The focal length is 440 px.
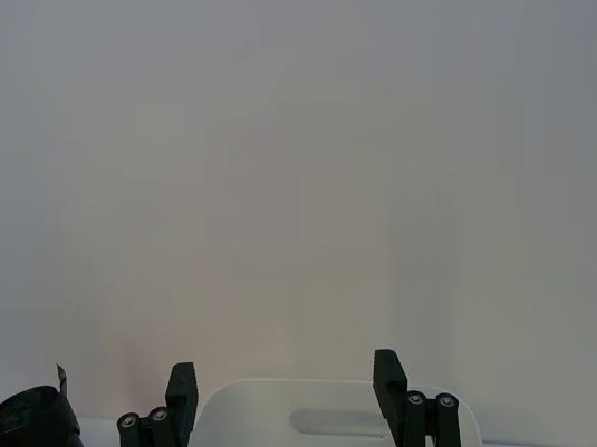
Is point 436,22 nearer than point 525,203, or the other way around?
point 436,22

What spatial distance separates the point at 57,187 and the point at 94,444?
0.926 feet

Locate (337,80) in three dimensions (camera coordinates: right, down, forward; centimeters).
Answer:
(2.4, -8.9, 27.6)

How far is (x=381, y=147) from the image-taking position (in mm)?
293

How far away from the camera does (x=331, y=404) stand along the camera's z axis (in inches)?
13.81

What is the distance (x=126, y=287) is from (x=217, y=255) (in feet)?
0.325

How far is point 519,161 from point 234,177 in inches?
7.46

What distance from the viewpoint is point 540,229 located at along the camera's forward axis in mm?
305

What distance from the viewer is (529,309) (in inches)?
13.28

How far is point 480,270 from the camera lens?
327 millimetres

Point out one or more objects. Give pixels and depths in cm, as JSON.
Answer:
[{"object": "white box", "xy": [256, 406], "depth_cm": 36.0}]

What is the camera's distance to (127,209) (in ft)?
1.142

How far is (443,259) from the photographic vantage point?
32.7 cm

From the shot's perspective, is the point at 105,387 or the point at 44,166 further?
the point at 105,387

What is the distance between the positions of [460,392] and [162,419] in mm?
325

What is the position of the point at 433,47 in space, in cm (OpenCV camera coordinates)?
(7.8, -10.2, 25.9)

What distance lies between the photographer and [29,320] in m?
0.430

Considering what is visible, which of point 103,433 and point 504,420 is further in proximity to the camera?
point 103,433
